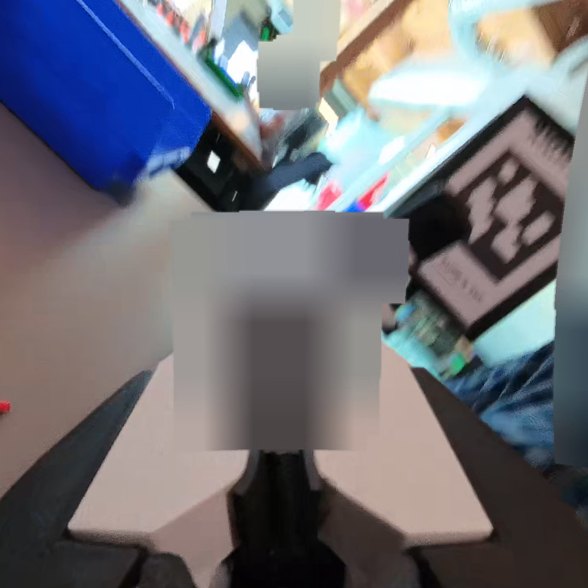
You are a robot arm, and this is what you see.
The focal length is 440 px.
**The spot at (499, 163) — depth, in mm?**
about 693 mm

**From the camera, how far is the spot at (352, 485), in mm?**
about 68 mm

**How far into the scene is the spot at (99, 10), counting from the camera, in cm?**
about 50.3 cm

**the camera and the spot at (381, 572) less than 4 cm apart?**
no

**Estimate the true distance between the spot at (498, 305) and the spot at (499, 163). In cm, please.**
about 21.3 cm

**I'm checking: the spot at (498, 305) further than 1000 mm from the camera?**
no

